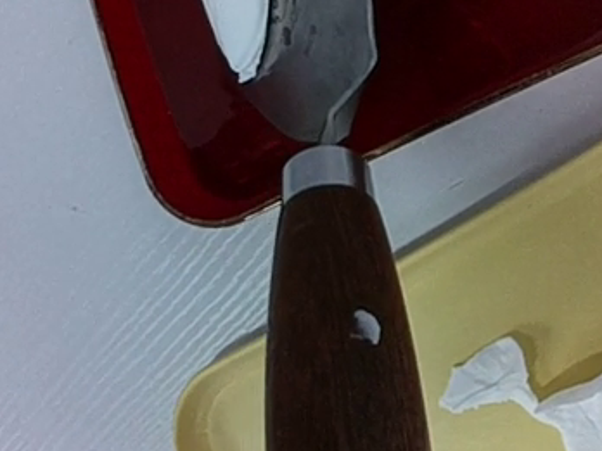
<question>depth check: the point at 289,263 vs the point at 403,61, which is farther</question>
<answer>Between the point at 403,61 and the point at 289,263, the one that lies farther from the camera is the point at 403,61.</answer>
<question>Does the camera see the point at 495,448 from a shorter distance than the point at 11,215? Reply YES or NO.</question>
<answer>YES</answer>
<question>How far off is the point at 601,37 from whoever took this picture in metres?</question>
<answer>The camera sees the point at 601,37 at a depth of 0.173 m.</answer>
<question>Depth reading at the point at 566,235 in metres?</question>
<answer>Looking through the camera, the point at 566,235 is about 0.179 m away.</answer>
